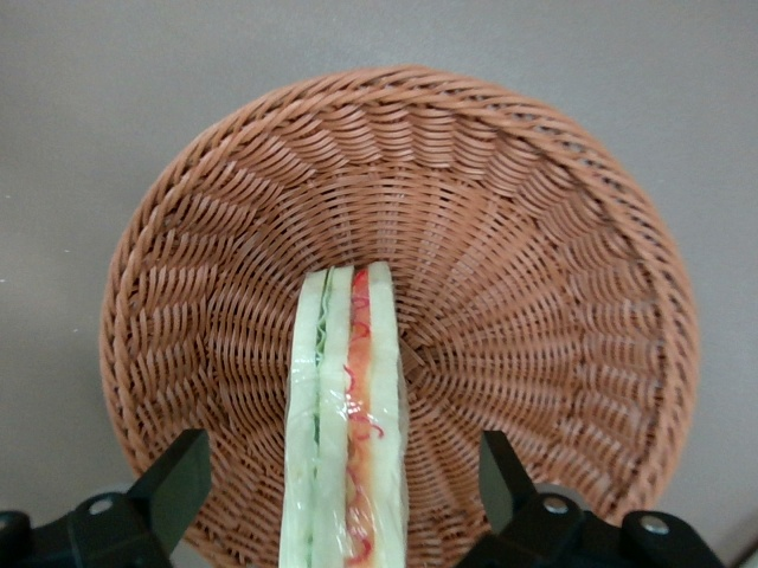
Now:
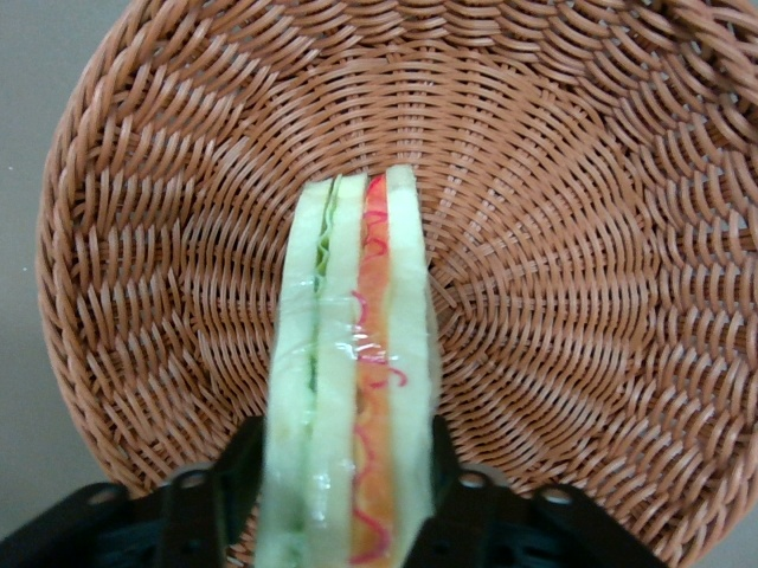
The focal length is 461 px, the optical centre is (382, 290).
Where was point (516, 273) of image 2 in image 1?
[470, 340]
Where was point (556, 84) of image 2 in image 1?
[498, 196]
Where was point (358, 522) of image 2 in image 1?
[349, 537]
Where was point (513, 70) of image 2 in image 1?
[465, 185]
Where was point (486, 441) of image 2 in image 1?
[451, 468]
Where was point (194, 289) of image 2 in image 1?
[217, 349]
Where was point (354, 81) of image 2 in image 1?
[343, 192]
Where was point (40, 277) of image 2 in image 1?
[103, 348]
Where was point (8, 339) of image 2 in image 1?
[60, 386]
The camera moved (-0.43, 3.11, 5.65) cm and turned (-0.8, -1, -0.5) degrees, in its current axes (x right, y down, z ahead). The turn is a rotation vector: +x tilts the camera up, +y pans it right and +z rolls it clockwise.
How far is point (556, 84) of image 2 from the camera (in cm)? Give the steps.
Match in image 1: (498, 196)
Lens distortion: small
Corrected for the turn = (498, 196) rotated by (0.8, 1, 0.5) degrees = (508, 190)
Shift in y = 190 − 84 = 106 px
Pixels from centre = 190 − 290 = -100 px
Depth = (focal length × move down − pixels from centre × move ahead) / shift = (461 × 3.11 − (-100) × 5.65) / 106 = (1433.71 − (-565)) / 106 = 1998.71 / 106 = 18.9 cm
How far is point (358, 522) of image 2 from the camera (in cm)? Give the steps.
Match in image 1: (349, 537)
Lens distortion: small
Corrected for the turn = (349, 537) rotated by (0.8, 1, 0.5) degrees = (355, 528)
Shift in y = 528 − 522 = 6 px, too small to triangulate
Estimated depth ≈ 12.0 cm
